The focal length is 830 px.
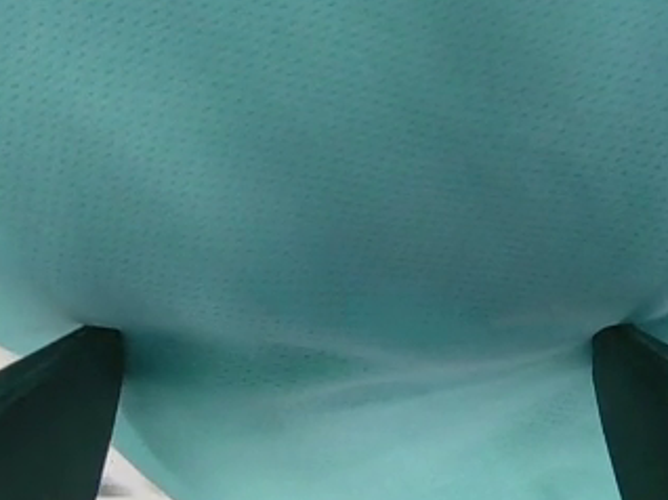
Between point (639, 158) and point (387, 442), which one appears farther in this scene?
point (387, 442)

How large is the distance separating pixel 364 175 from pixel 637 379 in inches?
2.11

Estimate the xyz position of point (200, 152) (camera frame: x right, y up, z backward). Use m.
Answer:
(-0.019, 0.014, -0.121)

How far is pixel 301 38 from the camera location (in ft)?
0.358

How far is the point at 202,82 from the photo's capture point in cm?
11.4

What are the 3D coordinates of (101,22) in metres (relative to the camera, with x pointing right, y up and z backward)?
(-0.031, 0.030, -0.109)

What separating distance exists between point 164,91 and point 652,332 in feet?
0.295

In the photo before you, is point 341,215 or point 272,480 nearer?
point 341,215

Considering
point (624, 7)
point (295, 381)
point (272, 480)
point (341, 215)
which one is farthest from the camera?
point (272, 480)

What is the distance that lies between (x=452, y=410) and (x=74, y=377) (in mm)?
74

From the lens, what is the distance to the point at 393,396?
0.523ft

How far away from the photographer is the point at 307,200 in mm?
126

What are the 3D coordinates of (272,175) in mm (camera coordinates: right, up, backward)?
(-9, 11, -124)

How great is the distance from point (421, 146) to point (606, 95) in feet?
0.087

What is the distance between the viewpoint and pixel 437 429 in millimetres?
168

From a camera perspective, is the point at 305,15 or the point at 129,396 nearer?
the point at 305,15

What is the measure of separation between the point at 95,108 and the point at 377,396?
7.6 cm

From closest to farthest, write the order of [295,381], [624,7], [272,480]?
[624,7]
[295,381]
[272,480]

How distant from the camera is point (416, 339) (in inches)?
5.75

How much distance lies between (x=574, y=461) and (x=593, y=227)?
0.069m

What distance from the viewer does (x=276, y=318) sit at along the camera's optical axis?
14.4 centimetres

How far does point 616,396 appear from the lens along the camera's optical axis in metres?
0.138

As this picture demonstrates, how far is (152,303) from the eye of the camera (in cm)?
14.4
